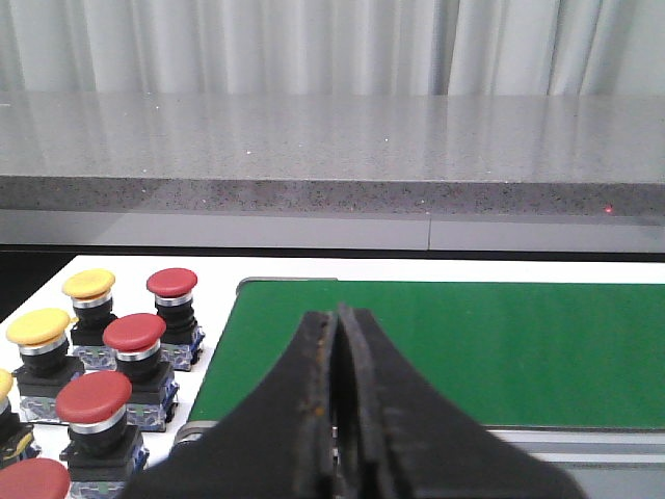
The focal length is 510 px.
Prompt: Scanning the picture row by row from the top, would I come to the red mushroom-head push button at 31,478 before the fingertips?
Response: No.

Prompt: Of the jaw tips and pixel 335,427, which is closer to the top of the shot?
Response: The jaw tips are nearer the top of the shot than pixel 335,427.

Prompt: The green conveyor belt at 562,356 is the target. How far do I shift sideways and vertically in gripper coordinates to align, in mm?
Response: In the gripper frame, pointing the fingers straight at the green conveyor belt at 562,356 calls for a shift of 144 millimetres to the right and 114 millimetres down.

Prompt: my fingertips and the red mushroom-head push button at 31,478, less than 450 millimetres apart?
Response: Yes.

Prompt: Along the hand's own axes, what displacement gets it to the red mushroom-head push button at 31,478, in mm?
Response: The TCP reaches the red mushroom-head push button at 31,478 after a tool-frame translation of 132 millimetres to the left, 112 millimetres down and 80 millimetres forward.

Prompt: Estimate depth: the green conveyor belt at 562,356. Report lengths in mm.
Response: The green conveyor belt at 562,356 sits 319 millimetres from the camera.

